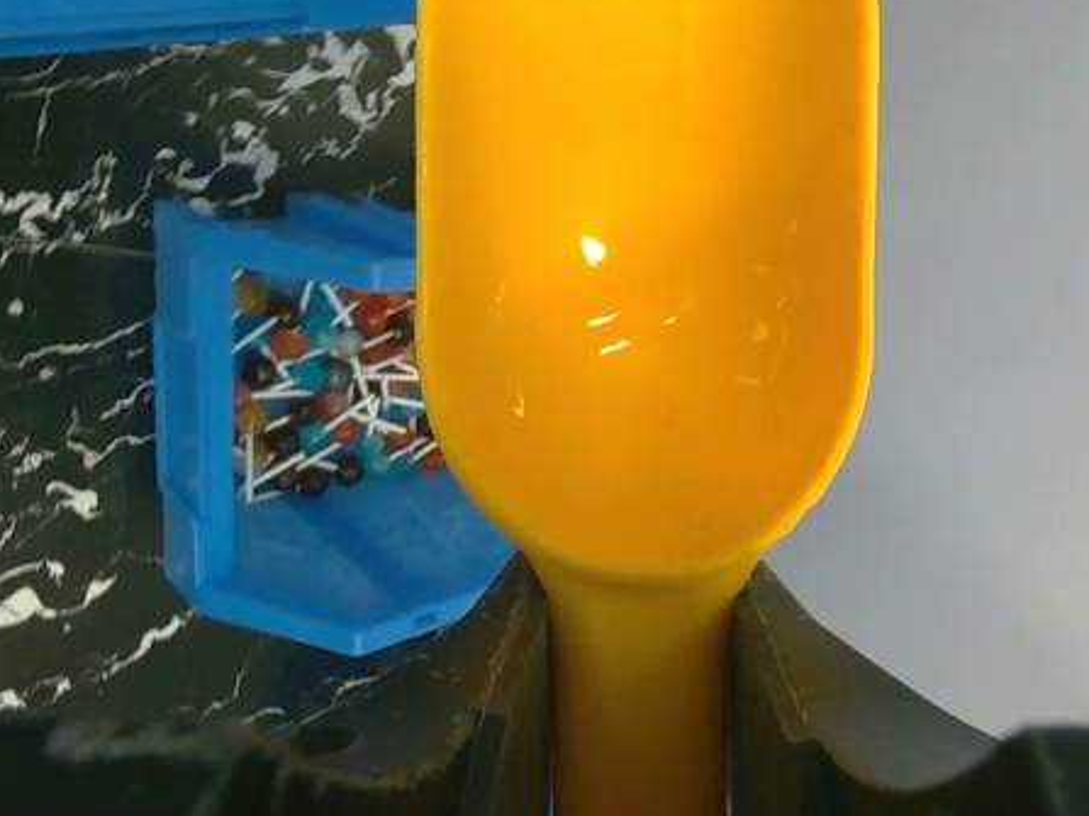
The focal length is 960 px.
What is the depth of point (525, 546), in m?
0.117
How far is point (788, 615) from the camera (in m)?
0.107
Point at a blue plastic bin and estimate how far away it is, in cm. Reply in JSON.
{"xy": [361, 571], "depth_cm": 39.4}
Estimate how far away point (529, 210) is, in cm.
11.4
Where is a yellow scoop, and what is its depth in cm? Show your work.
Location: (649, 1)
Edges: (432, 414), (858, 414)
Apparent span = 858 − 432 = 426 px
Physical span ≈ 5.2 cm
Depth = focal length × physical span ÷ apparent span = 960 × 5.2 ÷ 426 = 11.7 cm
